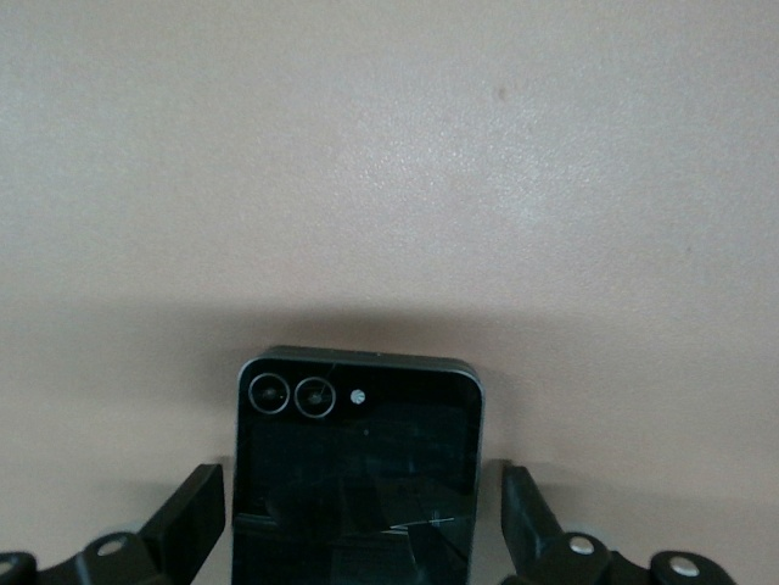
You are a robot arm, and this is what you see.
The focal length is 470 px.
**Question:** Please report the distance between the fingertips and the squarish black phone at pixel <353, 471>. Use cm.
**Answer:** 3.1 cm

